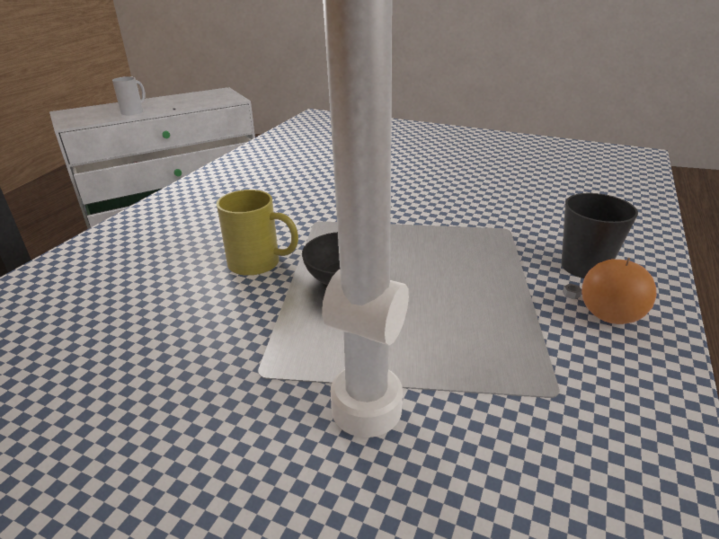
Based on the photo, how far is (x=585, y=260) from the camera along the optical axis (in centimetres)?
67.3

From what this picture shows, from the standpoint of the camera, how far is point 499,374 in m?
0.539

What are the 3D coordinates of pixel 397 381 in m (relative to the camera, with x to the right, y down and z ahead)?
(0.036, 0.107, 0.486)

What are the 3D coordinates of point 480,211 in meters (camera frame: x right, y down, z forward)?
(0.205, -0.098, 0.863)

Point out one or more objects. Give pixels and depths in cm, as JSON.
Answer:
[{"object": "cup", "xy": [593, 234], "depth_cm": 64.5}, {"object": "nut", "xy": [572, 291], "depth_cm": 64.9}, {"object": "mug", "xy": [252, 232], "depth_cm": 67.0}]

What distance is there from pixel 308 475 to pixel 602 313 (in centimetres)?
37.8

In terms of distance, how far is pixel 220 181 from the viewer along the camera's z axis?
97.9 cm

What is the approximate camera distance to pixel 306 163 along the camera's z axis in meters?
1.054

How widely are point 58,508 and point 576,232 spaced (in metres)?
0.630

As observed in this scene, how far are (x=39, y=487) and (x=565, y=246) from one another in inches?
25.44

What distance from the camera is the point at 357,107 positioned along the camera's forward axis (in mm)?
313

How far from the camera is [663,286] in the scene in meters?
0.674

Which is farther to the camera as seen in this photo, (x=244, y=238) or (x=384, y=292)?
(x=244, y=238)

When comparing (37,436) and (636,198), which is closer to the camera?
(37,436)

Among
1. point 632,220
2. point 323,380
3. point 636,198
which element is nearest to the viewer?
point 323,380

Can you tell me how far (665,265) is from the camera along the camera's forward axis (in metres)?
0.717

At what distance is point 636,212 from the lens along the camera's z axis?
65.0cm

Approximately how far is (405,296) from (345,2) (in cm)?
23.1
